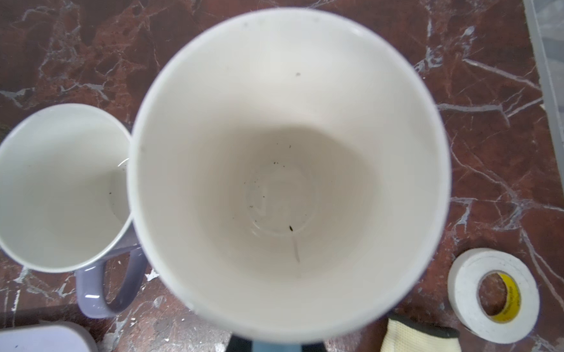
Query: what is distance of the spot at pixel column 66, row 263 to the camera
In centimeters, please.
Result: 11.5
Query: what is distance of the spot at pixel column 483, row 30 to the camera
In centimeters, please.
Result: 24.4
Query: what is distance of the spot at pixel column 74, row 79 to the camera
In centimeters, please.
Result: 21.7
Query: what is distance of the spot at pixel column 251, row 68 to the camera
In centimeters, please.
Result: 7.3
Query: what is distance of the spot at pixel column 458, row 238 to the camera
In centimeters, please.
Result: 21.7
